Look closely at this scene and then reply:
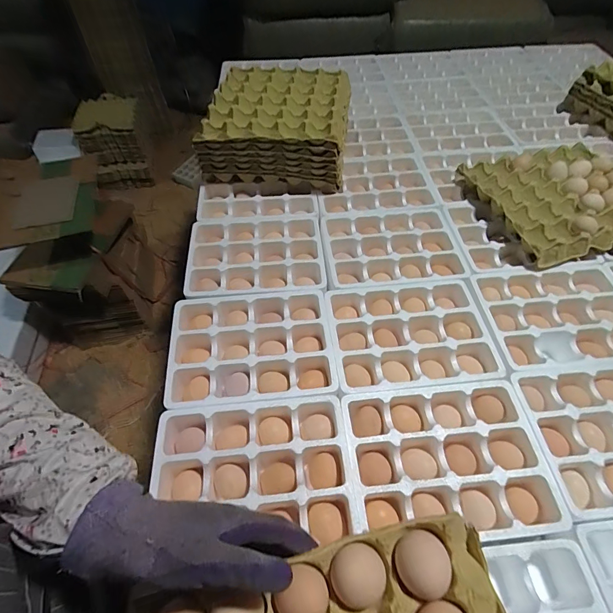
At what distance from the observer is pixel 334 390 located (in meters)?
0.518

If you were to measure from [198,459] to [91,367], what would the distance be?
1289mm

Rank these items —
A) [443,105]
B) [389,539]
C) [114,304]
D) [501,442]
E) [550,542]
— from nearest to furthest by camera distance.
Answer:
1. [389,539]
2. [550,542]
3. [501,442]
4. [443,105]
5. [114,304]

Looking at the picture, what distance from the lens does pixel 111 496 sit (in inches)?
9.78

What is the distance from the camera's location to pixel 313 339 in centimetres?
60.1

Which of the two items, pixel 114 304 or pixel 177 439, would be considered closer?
pixel 177 439

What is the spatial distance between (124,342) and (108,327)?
108 mm

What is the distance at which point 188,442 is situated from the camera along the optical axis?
1.674 feet

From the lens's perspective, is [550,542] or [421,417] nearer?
[550,542]

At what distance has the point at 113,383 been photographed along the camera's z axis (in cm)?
148.4

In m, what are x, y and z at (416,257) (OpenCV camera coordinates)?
(0.198, -0.089, 0.668)

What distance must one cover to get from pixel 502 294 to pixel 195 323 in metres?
0.527

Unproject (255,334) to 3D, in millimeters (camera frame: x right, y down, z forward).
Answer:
(-80, 44, 580)

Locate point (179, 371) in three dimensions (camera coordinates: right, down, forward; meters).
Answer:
(-0.184, 0.095, 0.537)

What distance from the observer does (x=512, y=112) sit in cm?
95.9

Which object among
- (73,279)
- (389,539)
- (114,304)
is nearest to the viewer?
(389,539)

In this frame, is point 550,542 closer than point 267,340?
Yes

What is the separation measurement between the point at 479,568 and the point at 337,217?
58.6 centimetres

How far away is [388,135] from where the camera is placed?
900 millimetres

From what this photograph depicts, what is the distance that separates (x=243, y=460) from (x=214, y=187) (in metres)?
0.549

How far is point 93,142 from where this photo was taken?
1.692 m

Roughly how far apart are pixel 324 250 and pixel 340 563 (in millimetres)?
490

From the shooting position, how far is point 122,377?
1490mm
